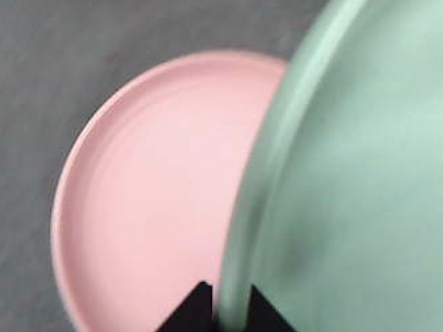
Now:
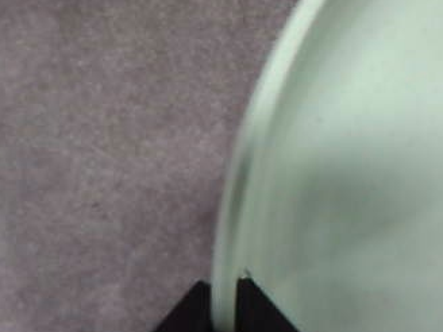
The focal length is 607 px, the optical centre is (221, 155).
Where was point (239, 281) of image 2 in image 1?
on the gripper
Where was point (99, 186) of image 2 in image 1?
out of view
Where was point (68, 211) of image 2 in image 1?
out of view
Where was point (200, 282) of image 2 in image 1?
on the gripper
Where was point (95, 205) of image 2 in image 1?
out of view
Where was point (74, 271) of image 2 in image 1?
out of view
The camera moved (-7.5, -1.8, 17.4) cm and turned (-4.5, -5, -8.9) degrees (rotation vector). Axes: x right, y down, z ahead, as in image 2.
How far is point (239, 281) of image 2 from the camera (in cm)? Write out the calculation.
Match in image 1: it moves with the camera, so can't triangulate
Estimated depth ≈ 11.9 cm
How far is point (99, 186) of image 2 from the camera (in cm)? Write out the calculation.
Match in image 1: out of view, so can't triangulate
Estimated depth ≈ 16.6 cm
